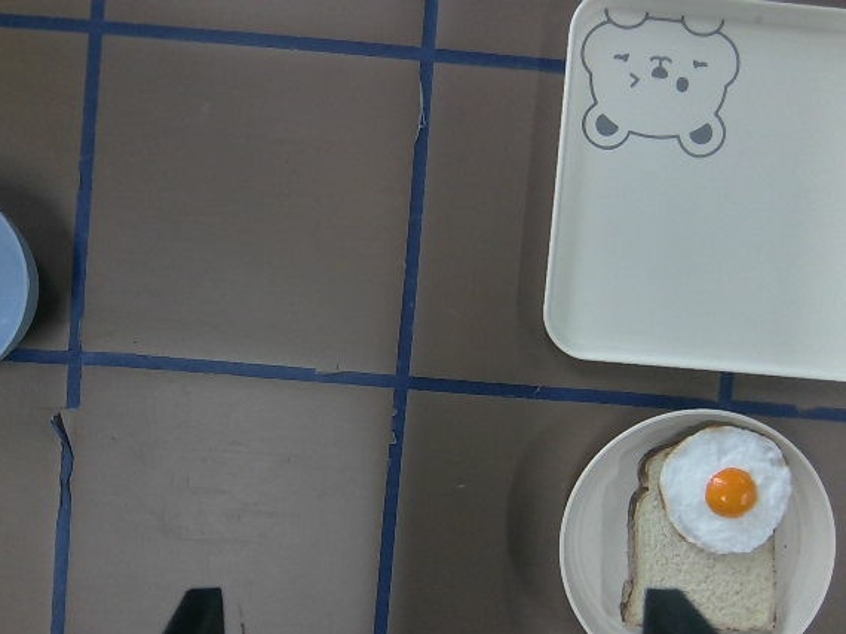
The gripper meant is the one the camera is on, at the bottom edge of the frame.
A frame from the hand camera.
Distance from the claw tips to the bread seen at (x=732, y=587) is estimated at 42 cm.
The planar move that aligns the end effector with the tray seen at (x=699, y=238) is 23 cm right and 11 cm up.
The off-center distance of the plate seen at (x=594, y=535) from the gripper centerline is 15 cm right.
The forward offset of the plate seen at (x=594, y=535) from the gripper's fingertips along the tool axis is 33 cm.
The tray seen at (x=699, y=238) lies ahead of the gripper tips, along the gripper axis, by 35 cm.
